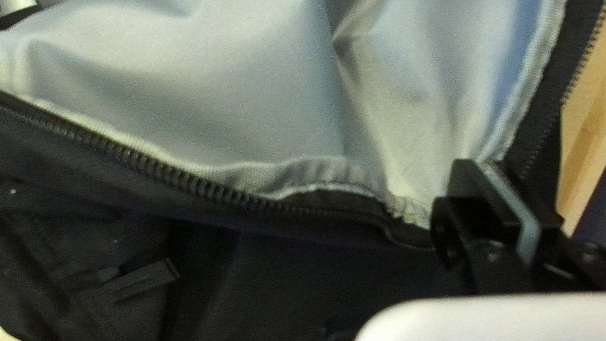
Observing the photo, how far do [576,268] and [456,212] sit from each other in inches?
1.46

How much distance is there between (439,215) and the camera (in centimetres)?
15.4

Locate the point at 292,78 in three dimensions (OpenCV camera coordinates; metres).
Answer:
(-0.004, -0.032, 0.171)

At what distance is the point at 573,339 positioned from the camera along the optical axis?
0.079 metres

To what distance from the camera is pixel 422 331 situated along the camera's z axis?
84 millimetres

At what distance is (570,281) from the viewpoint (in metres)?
0.116

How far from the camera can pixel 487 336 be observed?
3.20 inches

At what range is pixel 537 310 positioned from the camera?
8.8 cm

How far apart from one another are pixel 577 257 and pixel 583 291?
11 millimetres

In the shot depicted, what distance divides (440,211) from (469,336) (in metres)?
0.076

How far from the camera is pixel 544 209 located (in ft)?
0.422

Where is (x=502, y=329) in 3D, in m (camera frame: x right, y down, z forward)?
(0.034, 0.027, 0.083)

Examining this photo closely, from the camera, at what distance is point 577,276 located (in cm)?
11.4

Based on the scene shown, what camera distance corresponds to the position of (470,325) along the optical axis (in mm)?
84

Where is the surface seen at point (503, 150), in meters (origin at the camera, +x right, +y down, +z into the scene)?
(0.067, -0.007, 0.163)
